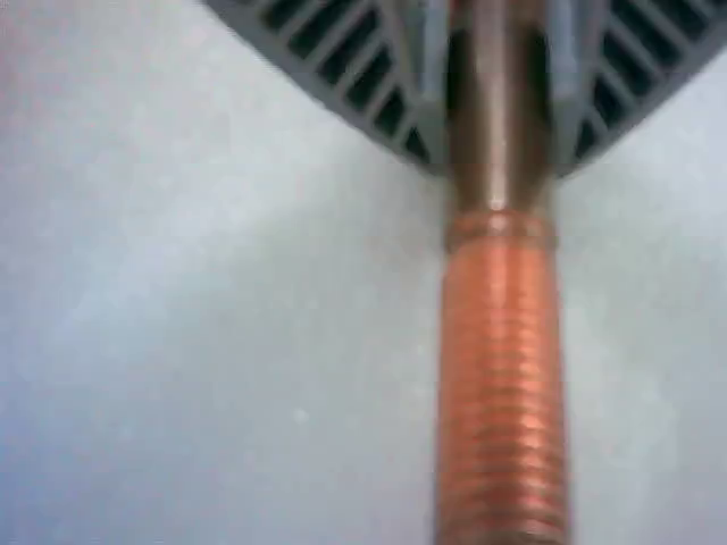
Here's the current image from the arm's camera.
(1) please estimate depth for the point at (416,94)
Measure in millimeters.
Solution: ~73 millimeters
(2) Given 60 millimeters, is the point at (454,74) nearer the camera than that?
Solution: nope
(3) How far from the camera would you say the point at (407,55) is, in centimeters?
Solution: ~6.9 centimeters
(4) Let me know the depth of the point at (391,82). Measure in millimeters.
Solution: ~73 millimeters
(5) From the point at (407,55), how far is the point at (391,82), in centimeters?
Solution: ~0.5 centimeters
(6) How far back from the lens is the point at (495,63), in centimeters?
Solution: ~8.1 centimeters
